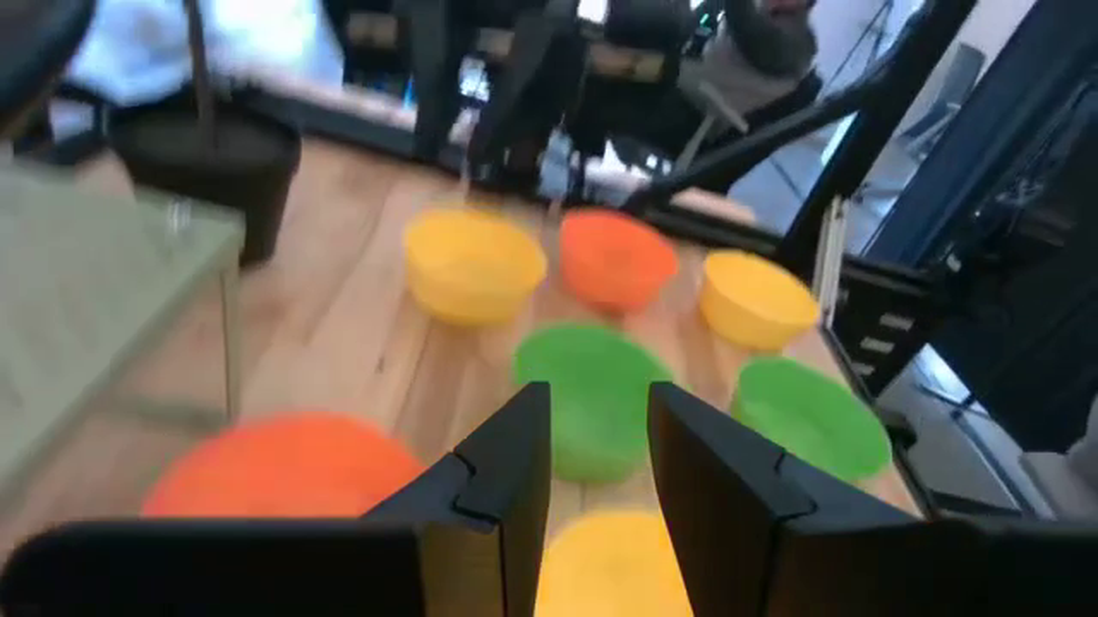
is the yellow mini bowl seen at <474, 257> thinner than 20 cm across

yes

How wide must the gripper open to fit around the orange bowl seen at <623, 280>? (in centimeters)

My estimate is 10.9 cm.

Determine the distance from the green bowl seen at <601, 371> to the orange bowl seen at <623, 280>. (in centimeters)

Best guess: 10.8 cm.

